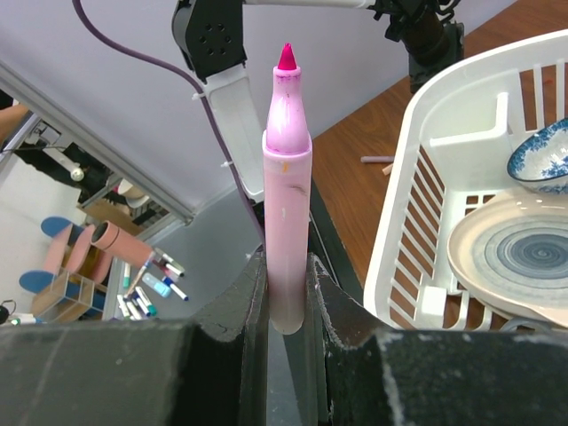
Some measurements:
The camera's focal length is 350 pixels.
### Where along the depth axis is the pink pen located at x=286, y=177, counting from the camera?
Somewhere near 99 millimeters.

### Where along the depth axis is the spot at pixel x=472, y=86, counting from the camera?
Somewhere near 450 millimeters.

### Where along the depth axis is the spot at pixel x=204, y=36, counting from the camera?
Somewhere near 368 millimeters.

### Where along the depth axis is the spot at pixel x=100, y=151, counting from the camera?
Somewhere near 715 millimeters.

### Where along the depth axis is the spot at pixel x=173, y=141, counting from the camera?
Somewhere near 765 millimeters.

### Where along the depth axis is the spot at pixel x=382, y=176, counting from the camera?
Somewhere near 628 millimeters.

